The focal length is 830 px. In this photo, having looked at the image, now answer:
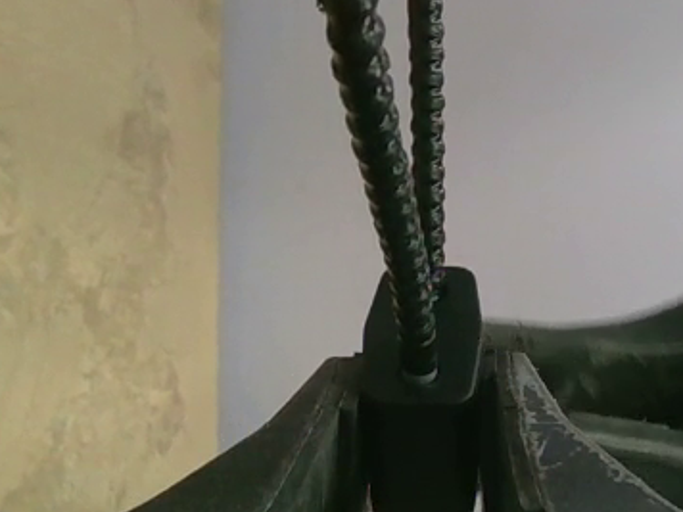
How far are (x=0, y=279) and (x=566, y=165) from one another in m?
0.485

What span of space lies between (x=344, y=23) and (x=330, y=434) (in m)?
0.051

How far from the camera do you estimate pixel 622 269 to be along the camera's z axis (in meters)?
0.733

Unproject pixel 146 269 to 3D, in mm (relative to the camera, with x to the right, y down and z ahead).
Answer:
(-145, 10, 664)

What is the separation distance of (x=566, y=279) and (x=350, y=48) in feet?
2.286

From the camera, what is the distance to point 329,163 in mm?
815

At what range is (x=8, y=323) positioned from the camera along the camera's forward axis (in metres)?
0.506

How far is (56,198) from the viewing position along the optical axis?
0.551 meters

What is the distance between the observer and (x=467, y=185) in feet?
2.554

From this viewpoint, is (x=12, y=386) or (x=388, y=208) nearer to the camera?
(x=388, y=208)

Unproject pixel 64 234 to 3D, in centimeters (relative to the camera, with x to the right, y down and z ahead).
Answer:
(-17.3, -1.4, 56.0)

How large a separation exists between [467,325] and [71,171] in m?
0.480

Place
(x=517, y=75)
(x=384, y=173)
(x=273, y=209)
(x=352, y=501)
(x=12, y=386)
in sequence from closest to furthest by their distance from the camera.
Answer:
(x=384, y=173) < (x=352, y=501) < (x=12, y=386) < (x=517, y=75) < (x=273, y=209)

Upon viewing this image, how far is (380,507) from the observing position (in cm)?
13.3

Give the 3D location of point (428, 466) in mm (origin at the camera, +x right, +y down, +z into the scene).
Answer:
(14, 32, 126)

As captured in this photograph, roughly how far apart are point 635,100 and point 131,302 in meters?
0.474

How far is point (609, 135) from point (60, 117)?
468 mm

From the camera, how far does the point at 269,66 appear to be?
0.835 m

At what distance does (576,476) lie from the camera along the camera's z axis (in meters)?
0.087

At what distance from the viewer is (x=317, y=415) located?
0.112 meters

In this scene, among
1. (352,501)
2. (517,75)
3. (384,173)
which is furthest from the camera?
(517,75)

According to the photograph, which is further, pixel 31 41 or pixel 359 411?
pixel 31 41

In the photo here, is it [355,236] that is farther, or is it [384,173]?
[355,236]
